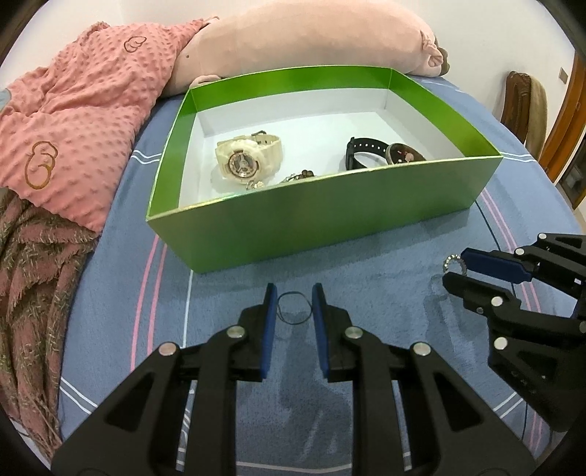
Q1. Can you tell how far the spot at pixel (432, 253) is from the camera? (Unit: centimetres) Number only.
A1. 16.0

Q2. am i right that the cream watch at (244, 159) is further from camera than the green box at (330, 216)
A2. yes

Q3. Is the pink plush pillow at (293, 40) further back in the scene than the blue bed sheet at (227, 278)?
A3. yes

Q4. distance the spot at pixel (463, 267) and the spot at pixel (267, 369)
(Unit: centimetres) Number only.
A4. 15.3

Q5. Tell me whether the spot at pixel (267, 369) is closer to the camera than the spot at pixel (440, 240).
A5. yes

